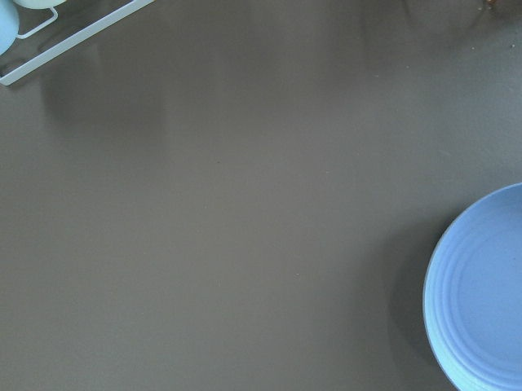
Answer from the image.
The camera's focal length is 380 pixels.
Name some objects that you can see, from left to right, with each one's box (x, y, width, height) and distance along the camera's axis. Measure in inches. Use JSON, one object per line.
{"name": "light blue cup", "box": [0, 0, 20, 55], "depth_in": 11.4}
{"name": "white dish rack", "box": [0, 0, 155, 86], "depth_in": 14.8}
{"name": "blue bowl", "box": [423, 183, 99, 208], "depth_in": 14.6}

